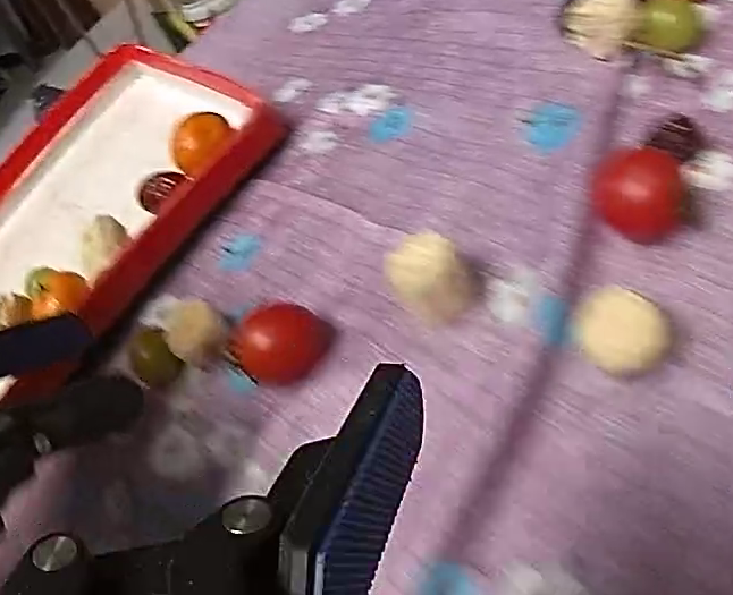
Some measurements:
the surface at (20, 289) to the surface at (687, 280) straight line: 0.37 m
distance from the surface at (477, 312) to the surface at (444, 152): 0.09 m
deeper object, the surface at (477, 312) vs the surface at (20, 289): The surface at (20, 289)
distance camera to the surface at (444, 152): 0.30 m
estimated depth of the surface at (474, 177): 0.29 m
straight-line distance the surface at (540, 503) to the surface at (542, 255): 0.09 m
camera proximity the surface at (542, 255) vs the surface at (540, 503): The surface at (540, 503)
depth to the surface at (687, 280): 0.21 m
